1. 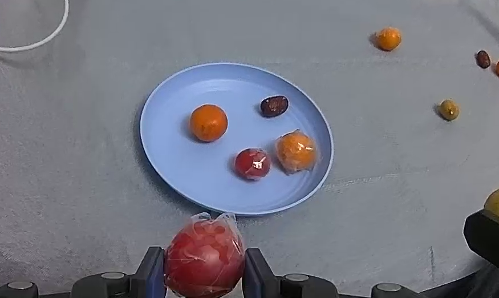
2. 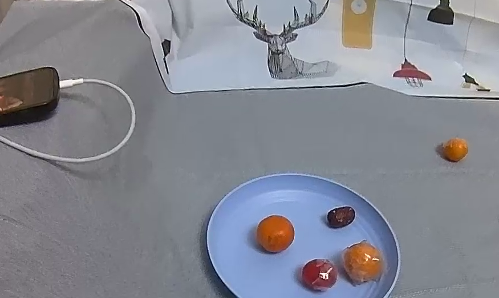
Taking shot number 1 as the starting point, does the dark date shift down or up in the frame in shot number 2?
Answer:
Down.
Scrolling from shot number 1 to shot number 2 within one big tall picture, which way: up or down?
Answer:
Up.
